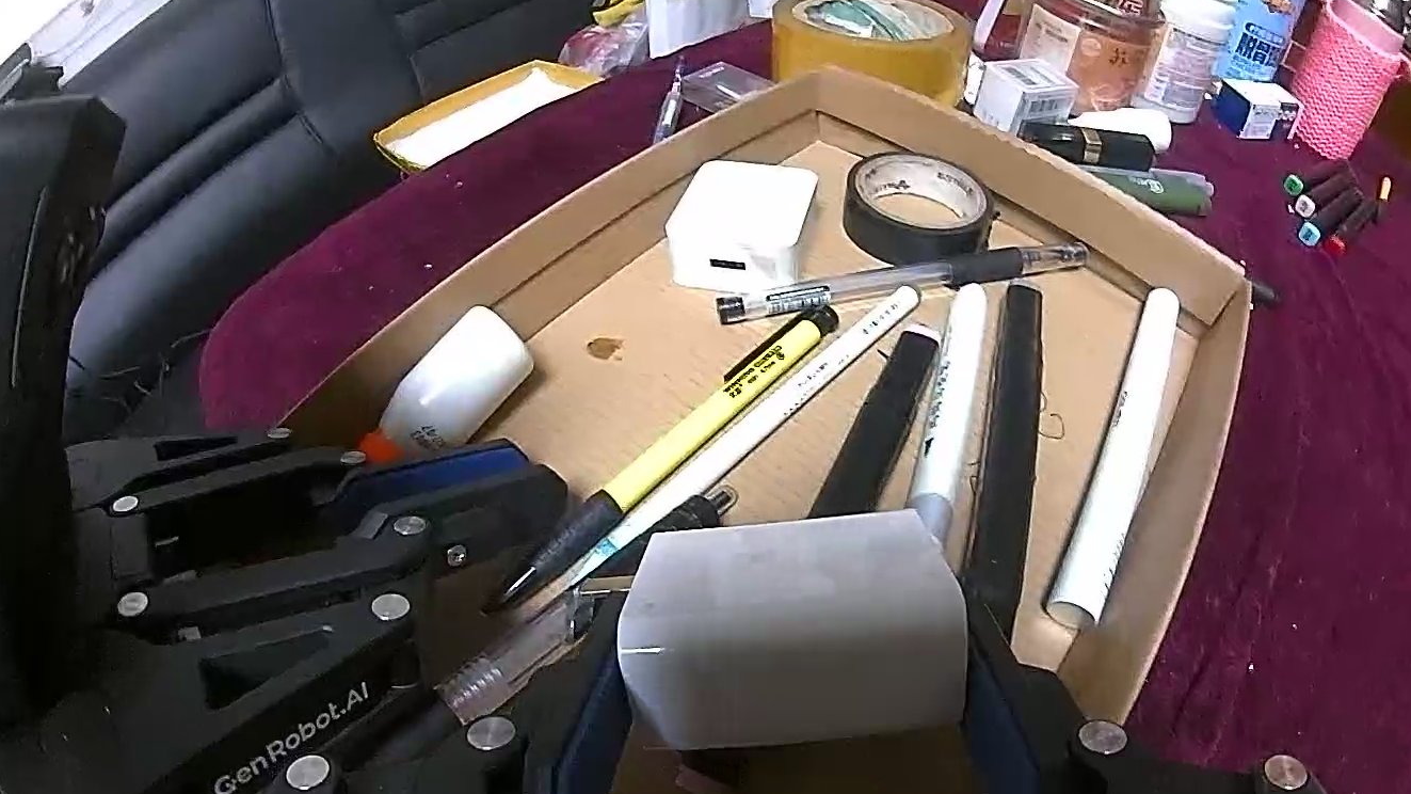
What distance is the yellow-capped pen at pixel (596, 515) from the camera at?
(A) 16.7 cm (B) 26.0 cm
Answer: A
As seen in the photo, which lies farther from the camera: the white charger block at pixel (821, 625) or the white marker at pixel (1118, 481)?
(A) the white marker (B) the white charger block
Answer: A
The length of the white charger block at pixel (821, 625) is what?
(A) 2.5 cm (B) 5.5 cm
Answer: B
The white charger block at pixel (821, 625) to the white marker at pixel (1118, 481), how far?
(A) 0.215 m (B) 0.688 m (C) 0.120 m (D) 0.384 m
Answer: C
